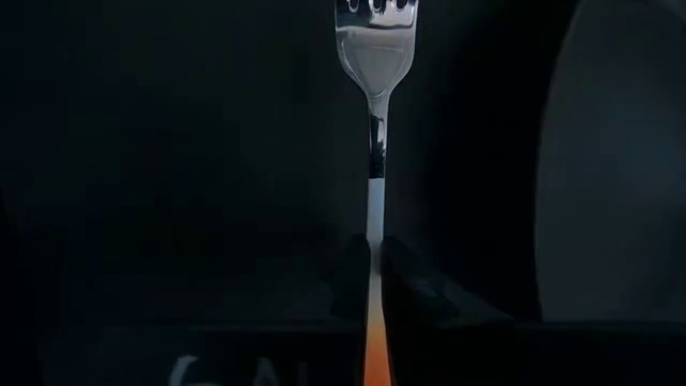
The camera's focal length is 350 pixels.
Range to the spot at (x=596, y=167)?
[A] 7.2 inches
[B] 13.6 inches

[A]

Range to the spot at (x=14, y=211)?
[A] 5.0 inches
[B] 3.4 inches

[B]

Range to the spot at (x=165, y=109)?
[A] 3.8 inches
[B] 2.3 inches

[A]

